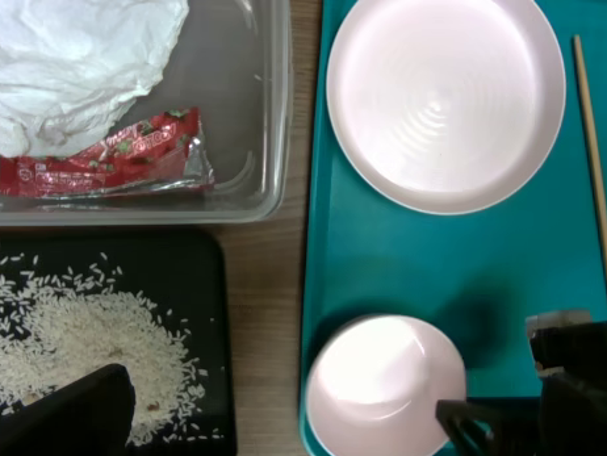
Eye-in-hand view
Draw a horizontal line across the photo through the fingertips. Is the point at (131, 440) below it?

Yes

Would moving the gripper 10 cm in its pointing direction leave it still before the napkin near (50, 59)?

Yes

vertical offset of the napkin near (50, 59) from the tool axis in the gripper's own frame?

Up by 5.5 cm

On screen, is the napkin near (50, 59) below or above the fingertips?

Above

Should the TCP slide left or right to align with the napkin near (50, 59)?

Left

